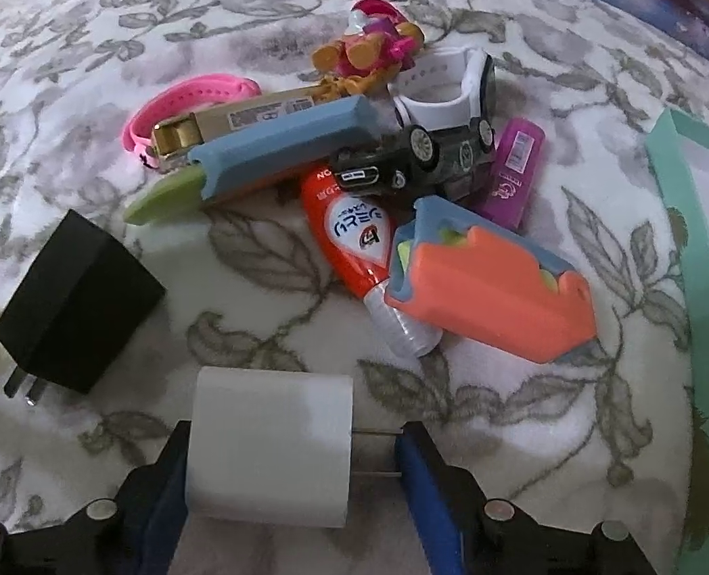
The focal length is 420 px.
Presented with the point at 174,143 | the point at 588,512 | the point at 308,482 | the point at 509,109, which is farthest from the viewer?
the point at 509,109

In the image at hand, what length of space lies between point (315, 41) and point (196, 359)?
19.0cm

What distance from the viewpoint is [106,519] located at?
60mm

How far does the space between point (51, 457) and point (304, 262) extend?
12.2cm

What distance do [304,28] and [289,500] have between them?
0.771 ft

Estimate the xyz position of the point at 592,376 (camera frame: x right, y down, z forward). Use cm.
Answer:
(8.9, 3.0, 13.4)

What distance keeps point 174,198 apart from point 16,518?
141mm

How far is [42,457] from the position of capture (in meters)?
0.113

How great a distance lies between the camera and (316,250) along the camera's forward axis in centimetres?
15.3

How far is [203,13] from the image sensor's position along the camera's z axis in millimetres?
246

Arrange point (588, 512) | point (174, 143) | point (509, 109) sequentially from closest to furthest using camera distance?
point (588, 512), point (174, 143), point (509, 109)

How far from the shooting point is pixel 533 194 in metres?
0.168

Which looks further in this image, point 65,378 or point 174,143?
point 174,143

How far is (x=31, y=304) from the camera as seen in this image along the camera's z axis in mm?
100

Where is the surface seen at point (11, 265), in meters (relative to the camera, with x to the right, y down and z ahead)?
(-0.162, -0.014, 0.149)

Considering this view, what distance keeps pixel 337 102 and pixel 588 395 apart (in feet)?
0.451

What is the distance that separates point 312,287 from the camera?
14.6 cm

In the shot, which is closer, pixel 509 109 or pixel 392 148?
pixel 392 148

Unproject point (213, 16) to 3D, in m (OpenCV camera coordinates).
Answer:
(-0.093, -0.199, 0.242)

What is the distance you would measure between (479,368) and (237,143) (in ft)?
0.364

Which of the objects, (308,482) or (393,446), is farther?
(393,446)

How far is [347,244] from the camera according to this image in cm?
13.5

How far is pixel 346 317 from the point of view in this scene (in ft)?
0.465
